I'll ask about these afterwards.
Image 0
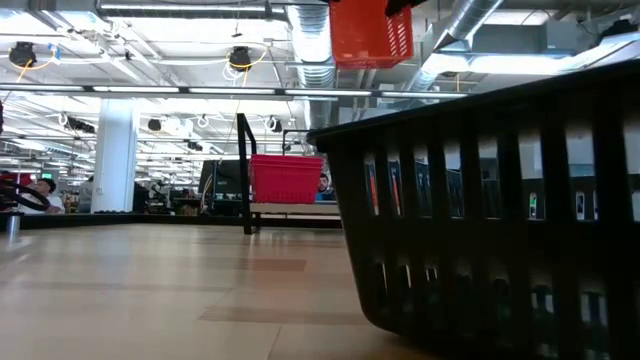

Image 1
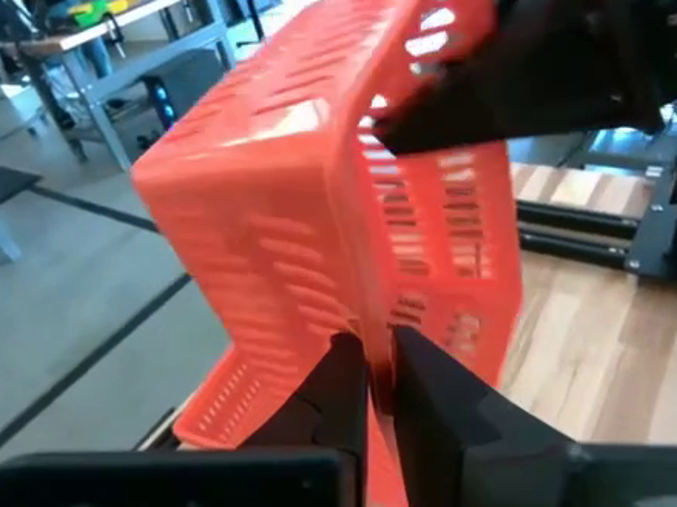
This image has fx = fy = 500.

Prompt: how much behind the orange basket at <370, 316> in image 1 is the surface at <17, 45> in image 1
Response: by 2.88 metres

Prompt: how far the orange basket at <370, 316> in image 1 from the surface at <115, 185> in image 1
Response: I'd say 3.51 metres.

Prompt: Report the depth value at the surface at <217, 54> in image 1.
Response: It's roughly 3.73 metres from the lens.

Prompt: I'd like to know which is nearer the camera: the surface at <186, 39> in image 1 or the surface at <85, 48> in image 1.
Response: That would be the surface at <85, 48> in image 1.

